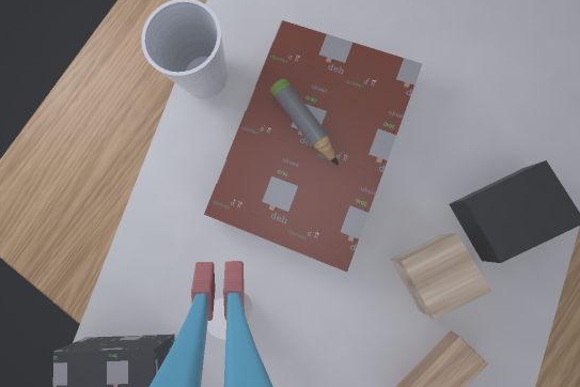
In this image, the box at (107, 372) sits on the gripper's left.
In the end effector's own frame, reaching the cup at (187, 46) takes a move of 4.4cm to the left, 4.5cm up and 32.0cm forward.
Ignoring sideways offset, the block at (438, 377) is ahead of the fingertips along the gripper's pointing direction by 16.0cm.
To center the block at (438, 377) on the tool axis, the gripper moves 16.6cm to the right and 19.8cm down.
